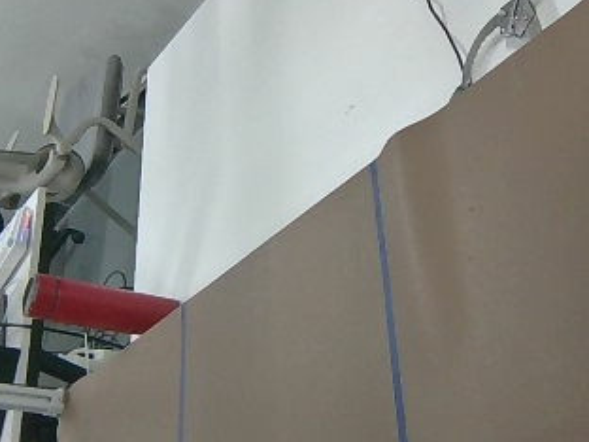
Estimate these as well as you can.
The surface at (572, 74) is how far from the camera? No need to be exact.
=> That's 67 cm.
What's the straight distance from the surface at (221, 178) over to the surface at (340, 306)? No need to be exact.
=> Around 58 cm, point to point.
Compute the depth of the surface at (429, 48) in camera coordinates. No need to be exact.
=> Roughly 102 cm from the viewpoint.
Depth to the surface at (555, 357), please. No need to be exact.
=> 62 cm or so.
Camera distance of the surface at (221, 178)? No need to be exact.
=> The depth is 140 cm.
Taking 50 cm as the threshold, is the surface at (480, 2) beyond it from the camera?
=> Yes.
